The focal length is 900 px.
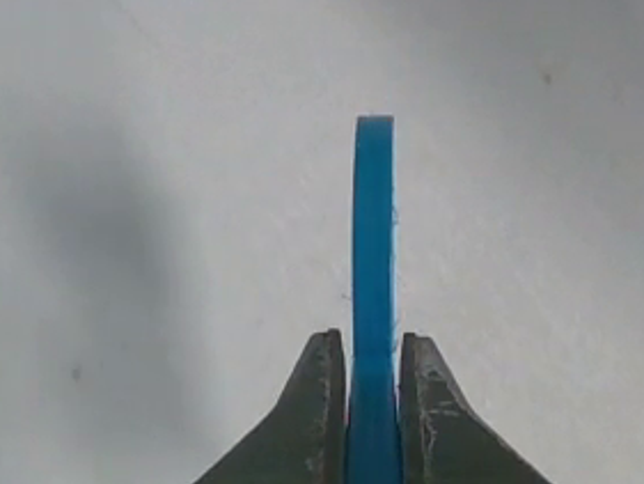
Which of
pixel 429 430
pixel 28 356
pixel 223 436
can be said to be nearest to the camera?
pixel 429 430

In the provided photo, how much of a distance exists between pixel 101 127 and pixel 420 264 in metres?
0.125

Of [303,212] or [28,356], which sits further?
[303,212]

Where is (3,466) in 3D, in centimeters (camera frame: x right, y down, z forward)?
(-9.6, 6.8, 27.9)

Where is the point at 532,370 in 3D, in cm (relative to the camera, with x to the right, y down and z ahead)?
(8.6, 5.2, 35.4)

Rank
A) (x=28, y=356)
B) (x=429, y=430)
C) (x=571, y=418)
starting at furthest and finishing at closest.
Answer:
(x=571, y=418) > (x=28, y=356) > (x=429, y=430)

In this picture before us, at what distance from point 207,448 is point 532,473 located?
0.228 meters

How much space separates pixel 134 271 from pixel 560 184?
0.583ft

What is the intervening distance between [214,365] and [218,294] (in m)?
0.024

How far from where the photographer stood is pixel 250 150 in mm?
316

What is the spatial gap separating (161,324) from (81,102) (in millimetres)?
77

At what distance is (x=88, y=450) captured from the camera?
288mm

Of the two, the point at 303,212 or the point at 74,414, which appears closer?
the point at 74,414

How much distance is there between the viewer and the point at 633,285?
0.377 m

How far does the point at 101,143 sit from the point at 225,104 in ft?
0.146

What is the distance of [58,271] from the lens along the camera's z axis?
0.289 metres

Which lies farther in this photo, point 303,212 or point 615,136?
point 615,136

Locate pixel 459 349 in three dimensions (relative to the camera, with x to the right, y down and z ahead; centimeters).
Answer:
(5.4, 4.1, 34.2)

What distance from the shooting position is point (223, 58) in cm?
31.5

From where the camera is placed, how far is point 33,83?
29.1 cm

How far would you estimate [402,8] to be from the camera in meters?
0.342

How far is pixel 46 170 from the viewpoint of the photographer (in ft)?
0.952

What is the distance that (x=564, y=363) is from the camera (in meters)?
0.360
